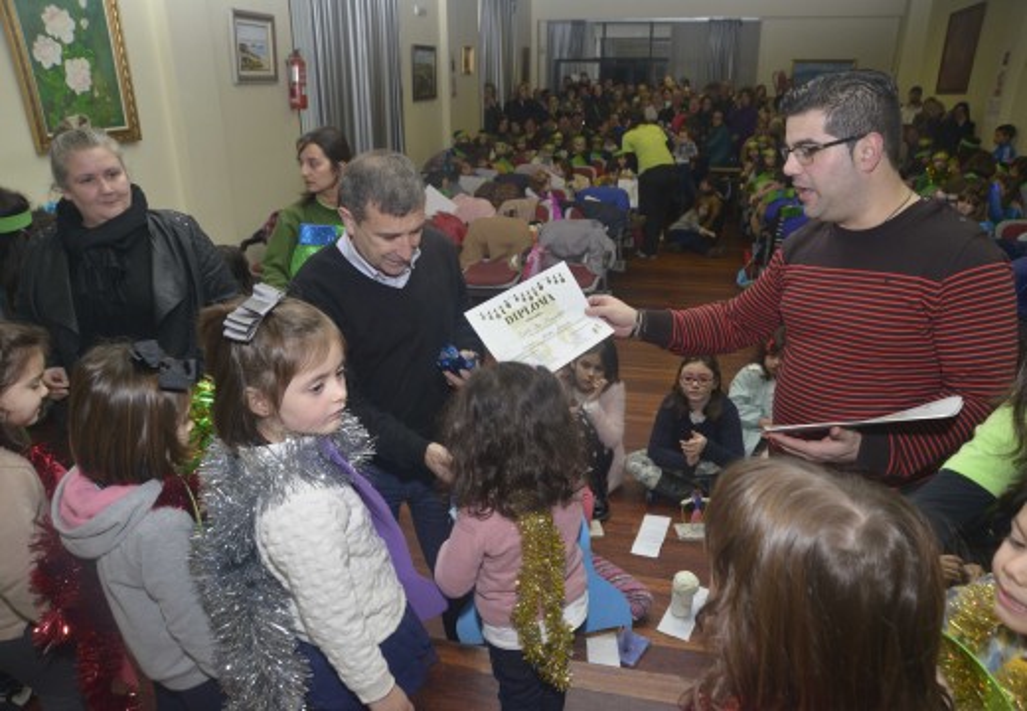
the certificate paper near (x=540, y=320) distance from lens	67.4in
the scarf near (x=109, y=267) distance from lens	74.3in
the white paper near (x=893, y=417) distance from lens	53.9in
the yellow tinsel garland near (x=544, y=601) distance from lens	57.3in
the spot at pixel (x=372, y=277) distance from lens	65.8in
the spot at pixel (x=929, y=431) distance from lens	57.9in
